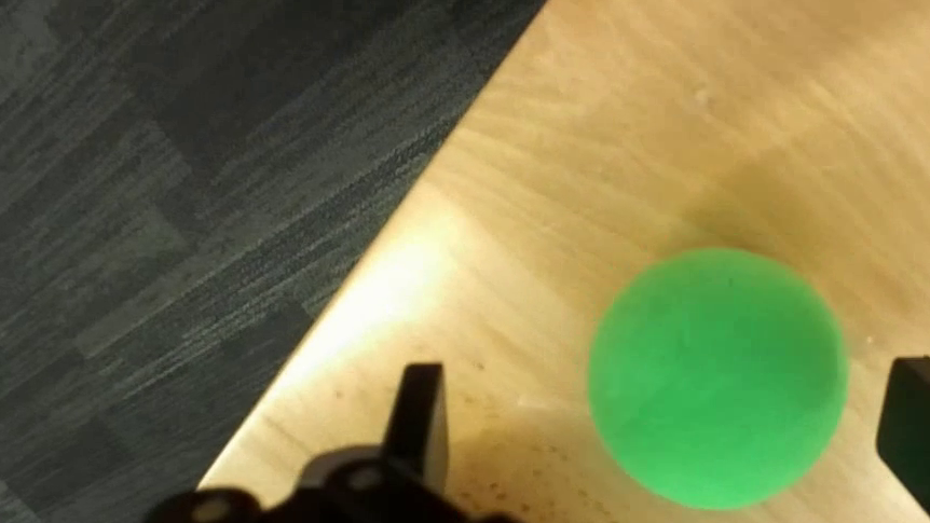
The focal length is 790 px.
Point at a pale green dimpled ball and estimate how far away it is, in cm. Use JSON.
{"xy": [719, 349], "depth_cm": 15.8}
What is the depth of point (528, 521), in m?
0.263
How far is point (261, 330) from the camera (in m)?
1.380
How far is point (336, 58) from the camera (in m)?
1.107
